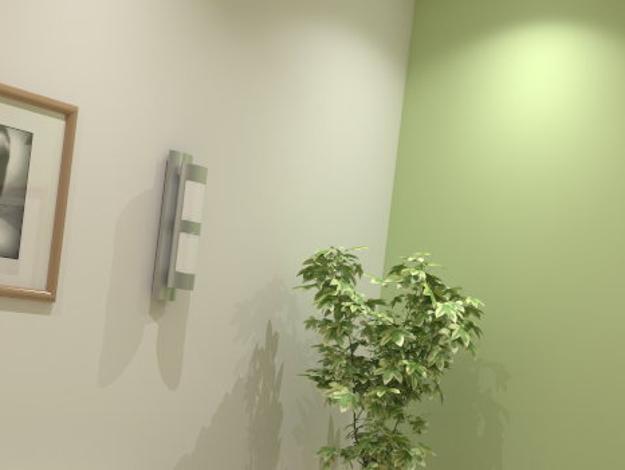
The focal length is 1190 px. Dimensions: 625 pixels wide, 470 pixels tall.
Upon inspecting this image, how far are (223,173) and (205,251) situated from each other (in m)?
0.33

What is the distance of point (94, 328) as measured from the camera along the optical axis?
4474 mm

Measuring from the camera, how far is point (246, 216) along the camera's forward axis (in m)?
5.14

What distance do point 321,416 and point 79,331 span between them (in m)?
1.60

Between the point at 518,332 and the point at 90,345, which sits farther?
the point at 518,332

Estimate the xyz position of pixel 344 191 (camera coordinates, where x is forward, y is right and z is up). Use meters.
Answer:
(5.71, 0.15, 0.21)

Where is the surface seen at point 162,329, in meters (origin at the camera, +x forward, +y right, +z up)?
(4.76, -0.59, -0.38)

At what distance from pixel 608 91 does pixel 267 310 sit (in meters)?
1.84

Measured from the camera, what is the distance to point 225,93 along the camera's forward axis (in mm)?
5002

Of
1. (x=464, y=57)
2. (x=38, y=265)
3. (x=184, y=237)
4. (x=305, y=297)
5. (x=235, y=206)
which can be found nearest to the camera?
(x=38, y=265)

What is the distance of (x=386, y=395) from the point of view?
16.8 feet

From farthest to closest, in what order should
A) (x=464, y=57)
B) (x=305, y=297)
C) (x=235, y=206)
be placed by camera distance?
1. (x=464, y=57)
2. (x=305, y=297)
3. (x=235, y=206)

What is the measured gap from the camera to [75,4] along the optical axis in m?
4.35

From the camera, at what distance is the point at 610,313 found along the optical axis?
525 cm

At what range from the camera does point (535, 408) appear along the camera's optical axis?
5.41m

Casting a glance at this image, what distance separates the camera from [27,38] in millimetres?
4191

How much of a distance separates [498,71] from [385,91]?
22.3 inches

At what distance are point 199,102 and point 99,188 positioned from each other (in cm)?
63

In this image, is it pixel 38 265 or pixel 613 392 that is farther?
pixel 613 392

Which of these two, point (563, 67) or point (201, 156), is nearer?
point (201, 156)

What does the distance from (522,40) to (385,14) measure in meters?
0.69

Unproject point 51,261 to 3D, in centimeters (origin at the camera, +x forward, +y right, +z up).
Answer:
(429, -91, -10)

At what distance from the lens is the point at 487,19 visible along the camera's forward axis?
5.85 meters
